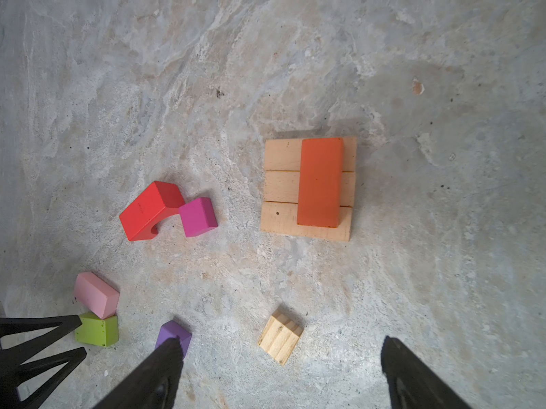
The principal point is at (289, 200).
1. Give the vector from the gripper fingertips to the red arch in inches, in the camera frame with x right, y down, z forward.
(-5.2, -2.4, 5.2)
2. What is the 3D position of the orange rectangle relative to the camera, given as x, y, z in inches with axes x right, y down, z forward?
(1.1, -1.0, 6.6)
